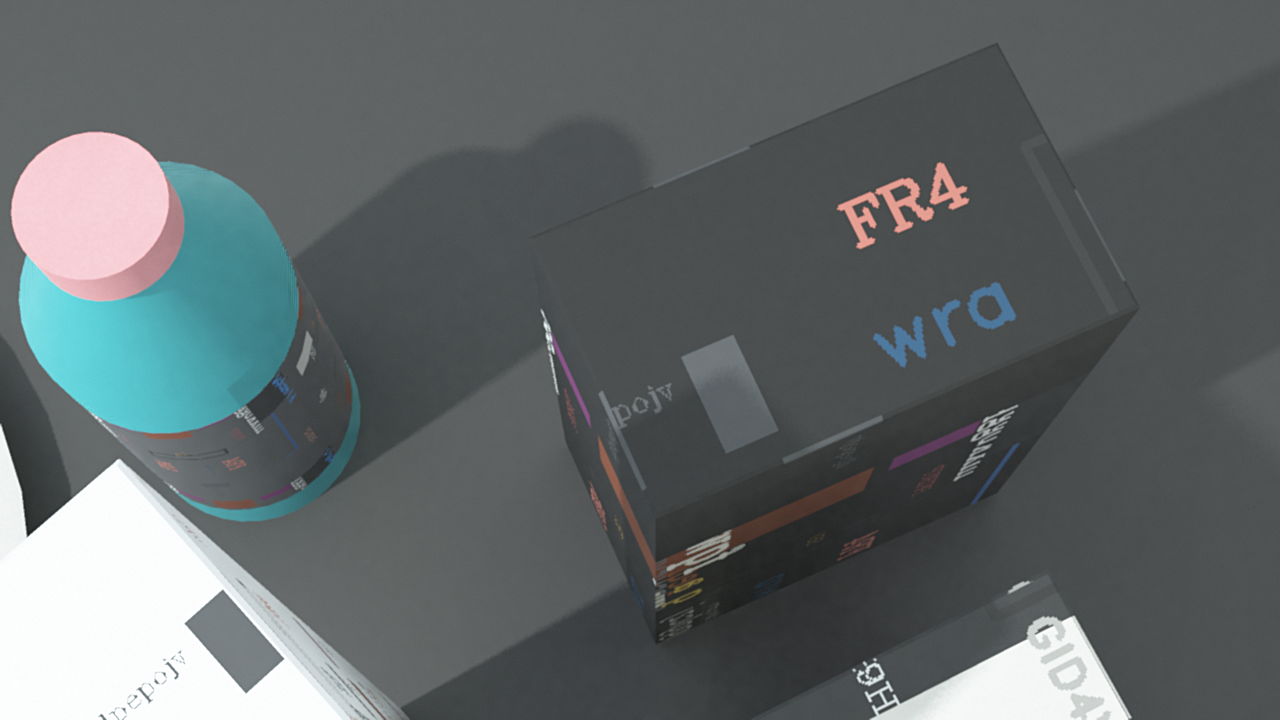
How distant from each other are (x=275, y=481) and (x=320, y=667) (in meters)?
0.222

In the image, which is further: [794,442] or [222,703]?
[794,442]

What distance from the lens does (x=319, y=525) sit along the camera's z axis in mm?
525

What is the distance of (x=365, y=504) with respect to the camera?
526 millimetres

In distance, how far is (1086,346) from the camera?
383 mm

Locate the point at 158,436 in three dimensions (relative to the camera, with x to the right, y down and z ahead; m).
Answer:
(-0.106, 0.017, 0.436)

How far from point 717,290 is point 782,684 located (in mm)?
173

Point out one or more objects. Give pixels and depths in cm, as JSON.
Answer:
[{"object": "bottle", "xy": [182, 326], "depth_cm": 40.3}]

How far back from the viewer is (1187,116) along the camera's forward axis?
1.822 ft

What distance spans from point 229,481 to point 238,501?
2.2 cm

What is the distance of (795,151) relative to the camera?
0.379m

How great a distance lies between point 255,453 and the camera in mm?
466

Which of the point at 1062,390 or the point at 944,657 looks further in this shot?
the point at 1062,390

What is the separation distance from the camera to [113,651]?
23.7 centimetres

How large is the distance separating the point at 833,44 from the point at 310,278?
0.161 m

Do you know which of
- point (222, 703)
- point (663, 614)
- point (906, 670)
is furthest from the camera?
point (663, 614)

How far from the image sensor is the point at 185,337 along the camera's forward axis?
15.95 inches

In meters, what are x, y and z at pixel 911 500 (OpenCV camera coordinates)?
(0.065, 0.033, 0.472)
